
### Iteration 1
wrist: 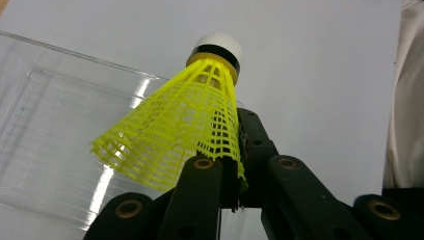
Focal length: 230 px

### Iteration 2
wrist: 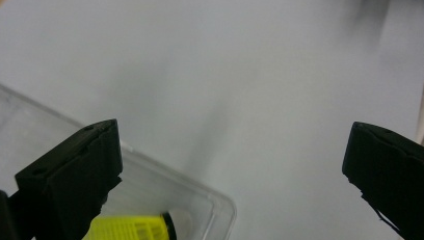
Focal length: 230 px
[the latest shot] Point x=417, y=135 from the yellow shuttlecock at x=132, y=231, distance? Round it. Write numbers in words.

thirty-five centimetres

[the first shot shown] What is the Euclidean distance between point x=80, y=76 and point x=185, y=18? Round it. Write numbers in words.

fifteen centimetres

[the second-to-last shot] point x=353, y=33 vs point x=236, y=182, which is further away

point x=353, y=33

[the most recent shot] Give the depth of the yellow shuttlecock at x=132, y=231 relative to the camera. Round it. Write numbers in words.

seventeen centimetres

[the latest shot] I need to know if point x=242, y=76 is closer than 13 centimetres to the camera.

no

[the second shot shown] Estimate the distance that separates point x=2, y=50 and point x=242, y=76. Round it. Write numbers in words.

twenty-six centimetres

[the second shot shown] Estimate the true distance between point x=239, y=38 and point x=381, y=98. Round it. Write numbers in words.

nineteen centimetres

